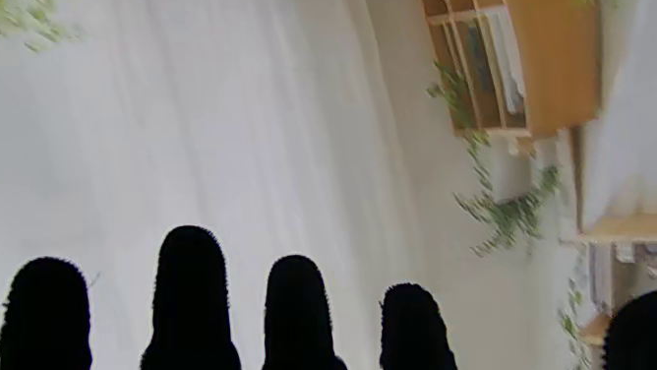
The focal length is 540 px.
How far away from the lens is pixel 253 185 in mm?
426

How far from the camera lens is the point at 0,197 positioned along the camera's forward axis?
1.151 feet

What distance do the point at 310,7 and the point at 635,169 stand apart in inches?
22.26

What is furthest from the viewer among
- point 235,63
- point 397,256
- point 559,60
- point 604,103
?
point 604,103

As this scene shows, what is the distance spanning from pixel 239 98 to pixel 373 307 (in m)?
0.209

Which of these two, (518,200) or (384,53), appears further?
(518,200)

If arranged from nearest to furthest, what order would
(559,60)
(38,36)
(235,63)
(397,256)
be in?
(38,36)
(235,63)
(397,256)
(559,60)

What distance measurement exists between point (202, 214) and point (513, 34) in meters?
0.380

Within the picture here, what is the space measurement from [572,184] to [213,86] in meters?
0.449

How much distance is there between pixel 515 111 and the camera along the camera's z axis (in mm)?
563

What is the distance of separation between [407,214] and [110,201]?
25.2 cm

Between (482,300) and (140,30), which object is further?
(482,300)

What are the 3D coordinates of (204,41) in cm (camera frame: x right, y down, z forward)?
(-9.7, -11.1, 42.1)

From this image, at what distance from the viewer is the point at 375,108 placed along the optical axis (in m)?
0.483

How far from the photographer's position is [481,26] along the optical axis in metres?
0.553

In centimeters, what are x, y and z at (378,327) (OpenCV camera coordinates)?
(4.3, 12.4, 46.5)

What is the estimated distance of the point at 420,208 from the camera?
1.628 ft

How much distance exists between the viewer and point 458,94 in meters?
0.527

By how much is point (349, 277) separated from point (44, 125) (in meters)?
0.260

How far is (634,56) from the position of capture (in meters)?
0.704

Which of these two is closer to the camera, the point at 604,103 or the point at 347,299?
the point at 347,299

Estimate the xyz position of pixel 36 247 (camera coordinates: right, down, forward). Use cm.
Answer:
(-19.6, 4.2, 35.7)

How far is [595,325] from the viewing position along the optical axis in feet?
2.378
